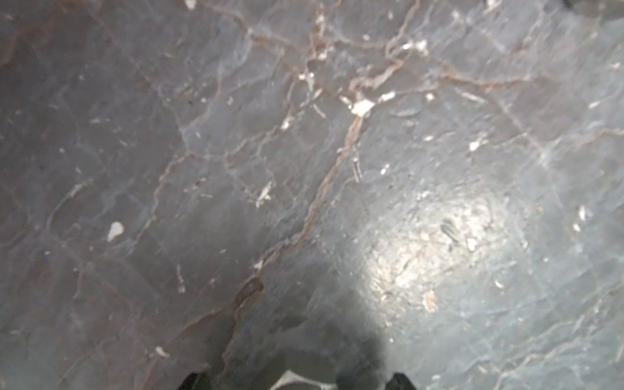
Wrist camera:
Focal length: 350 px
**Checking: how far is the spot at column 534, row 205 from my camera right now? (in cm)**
9.9 centimetres

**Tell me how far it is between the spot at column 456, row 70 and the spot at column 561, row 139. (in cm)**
3.5 centimetres

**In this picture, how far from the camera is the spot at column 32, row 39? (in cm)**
8.0 centimetres

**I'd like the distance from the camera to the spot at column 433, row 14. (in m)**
0.088 metres

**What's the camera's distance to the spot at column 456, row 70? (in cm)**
9.1 centimetres

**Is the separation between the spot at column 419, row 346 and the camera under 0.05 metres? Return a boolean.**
False

